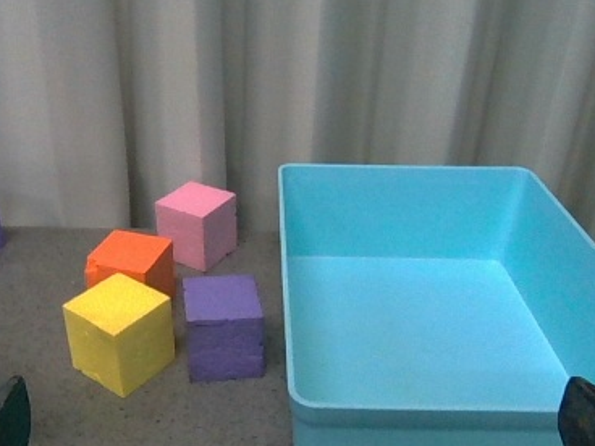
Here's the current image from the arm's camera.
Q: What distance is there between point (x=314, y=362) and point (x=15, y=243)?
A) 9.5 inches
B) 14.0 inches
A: B
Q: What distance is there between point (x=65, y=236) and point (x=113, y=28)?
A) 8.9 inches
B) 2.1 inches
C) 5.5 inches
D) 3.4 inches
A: A
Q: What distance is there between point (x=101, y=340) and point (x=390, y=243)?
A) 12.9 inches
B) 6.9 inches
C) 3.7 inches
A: A
